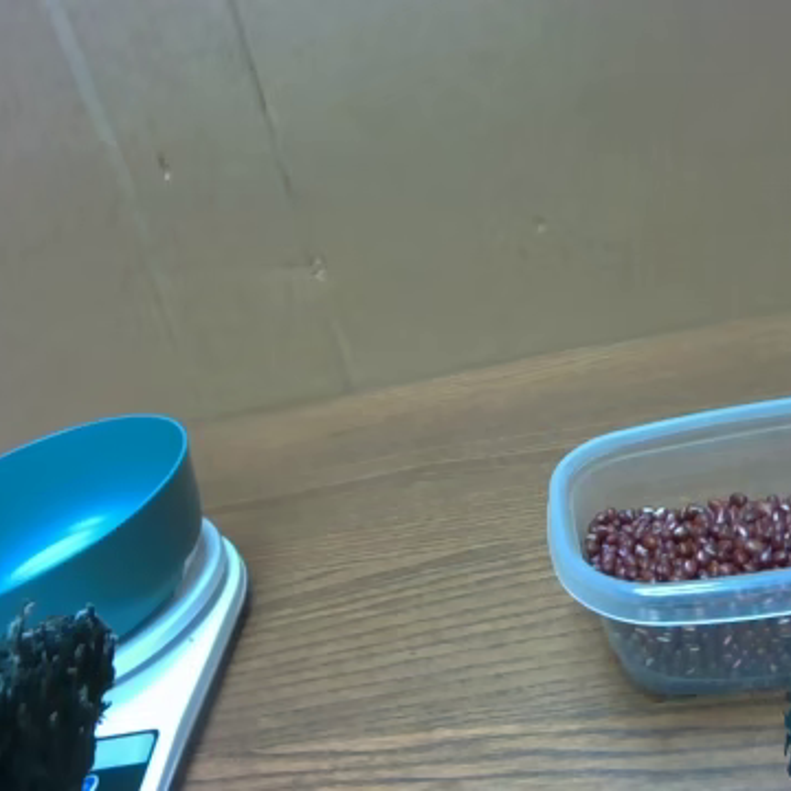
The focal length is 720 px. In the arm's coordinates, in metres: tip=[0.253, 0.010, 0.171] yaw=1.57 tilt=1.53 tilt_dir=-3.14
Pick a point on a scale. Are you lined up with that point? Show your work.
Scale: pixel (168, 660)
Where the gripper would land if lowered vertically: below the picture
Error right in the picture ≈ -0.186 m
Error up in the picture ≈ 0.183 m
Picture right, in the arm's axes = (cos(yaw), sin(yaw)) = (cos(1.57), sin(1.57)) = (0.001, 1.000)
Picture up, in the arm's axes = (-sin(yaw), cos(yaw)) = (-1.000, 0.001)
Move = error right × picture right + error up × picture up = -0.186 × (0.001, 1.000) + 0.183 × (-1.000, 0.001) = (-0.183, -0.186) m
New position = tip + move = (0.253, 0.010) + (-0.183, -0.186) = (0.070, -0.176) m
Distance to move = √((-0.183)² + (-0.186)²) = 0.261 m
Lined up (within 0.02 m)? 0.261 ≥ 0.02, so no
